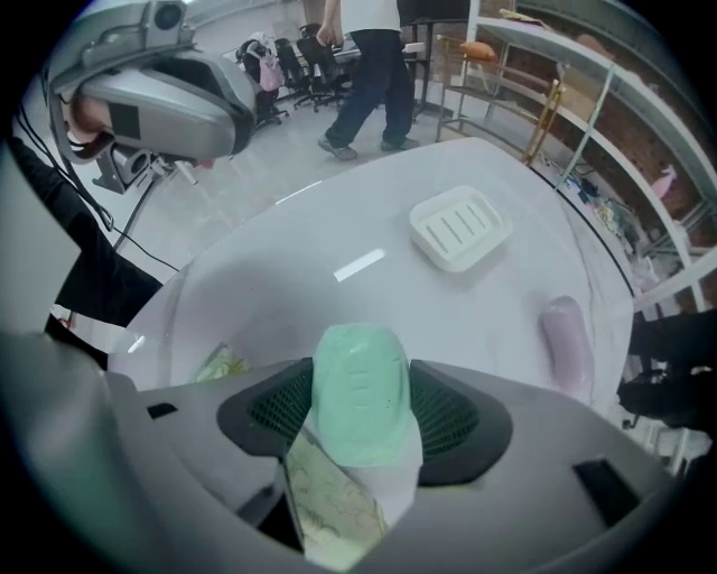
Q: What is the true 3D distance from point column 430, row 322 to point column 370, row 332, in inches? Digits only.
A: 2.6
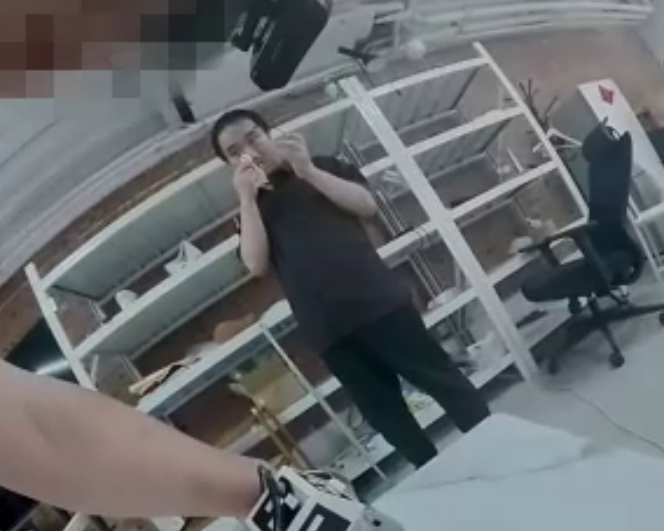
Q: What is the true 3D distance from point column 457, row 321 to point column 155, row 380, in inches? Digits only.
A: 73.5
